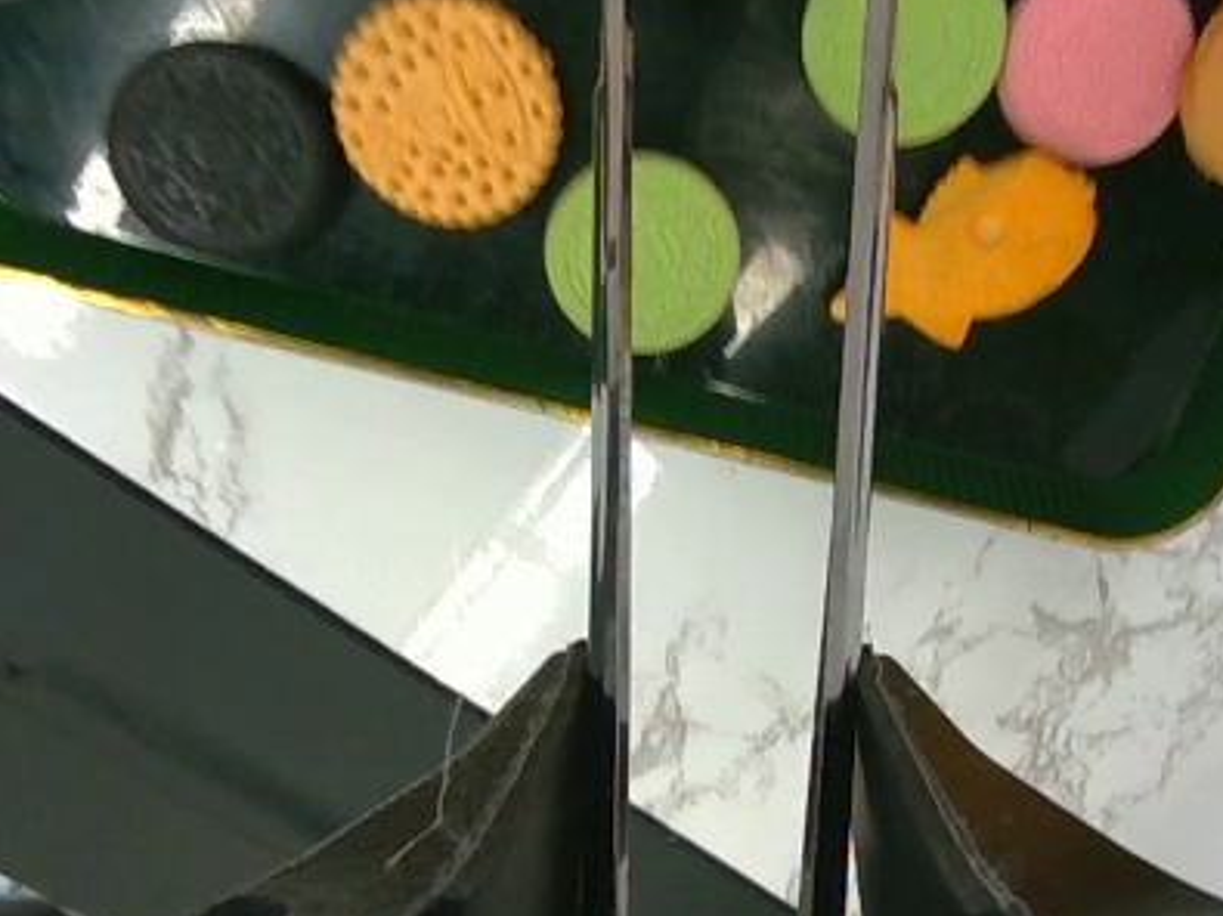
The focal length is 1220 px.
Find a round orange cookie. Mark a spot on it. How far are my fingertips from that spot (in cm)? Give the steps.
Where the fingertips would meet: pixel (719, 679), depth ≈ 14.9 cm
Round orange cookie: pixel (447, 103), depth ≈ 25.6 cm
Forward = object depth - fingertip depth = 25.6 - 14.9 = 10.7 cm
Right of the fingertips ≈ -5.9 cm
Down from the fingertips ≈ -10.7 cm
Total distance = √(forward² + right² + down²) = √(10.7² + (-5.9)² + (-10.7)²) = 16.2 cm
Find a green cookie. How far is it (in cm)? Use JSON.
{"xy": [682, 221], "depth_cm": 27.3}
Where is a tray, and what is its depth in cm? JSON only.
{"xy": [1100, 413], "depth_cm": 30.6}
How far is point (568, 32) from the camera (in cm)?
26.4
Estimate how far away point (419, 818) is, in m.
0.092
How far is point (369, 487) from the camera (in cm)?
29.9
